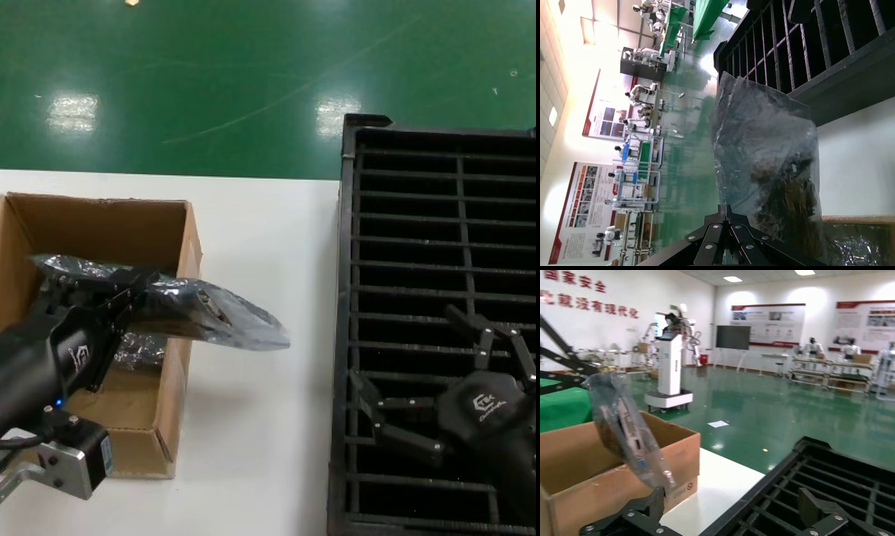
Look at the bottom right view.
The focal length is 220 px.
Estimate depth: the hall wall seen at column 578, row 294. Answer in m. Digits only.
5.137

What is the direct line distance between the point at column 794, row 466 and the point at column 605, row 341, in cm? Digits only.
634.2

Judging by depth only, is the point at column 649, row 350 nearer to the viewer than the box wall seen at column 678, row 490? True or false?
False

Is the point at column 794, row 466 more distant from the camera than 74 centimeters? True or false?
False

